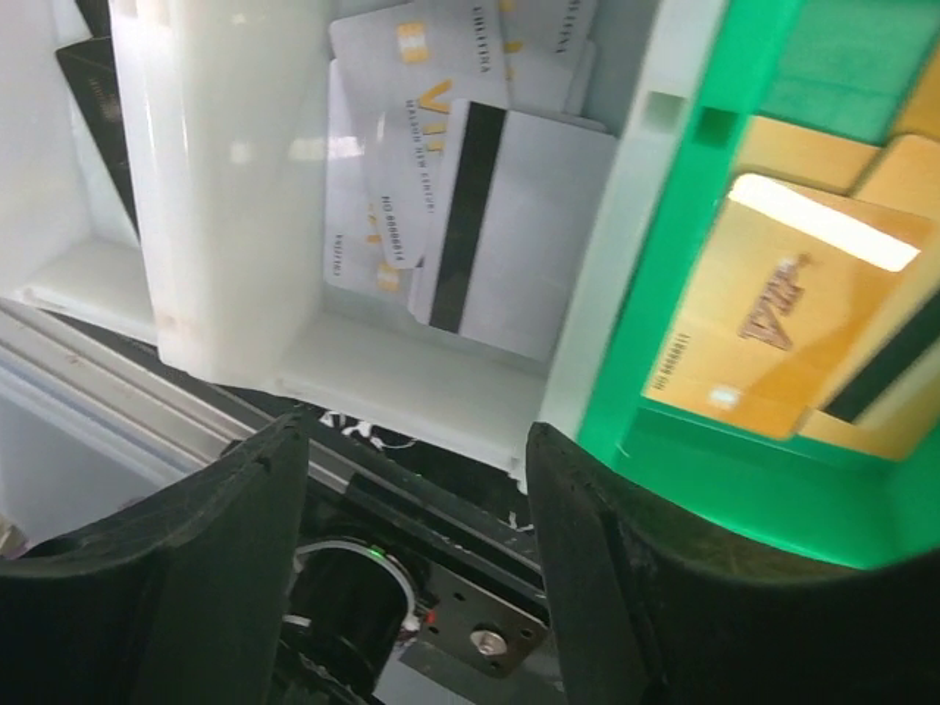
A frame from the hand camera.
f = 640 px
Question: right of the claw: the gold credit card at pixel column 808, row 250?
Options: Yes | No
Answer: Yes

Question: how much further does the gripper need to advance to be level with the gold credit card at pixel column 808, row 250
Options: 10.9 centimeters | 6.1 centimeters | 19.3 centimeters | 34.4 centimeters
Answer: 6.1 centimeters

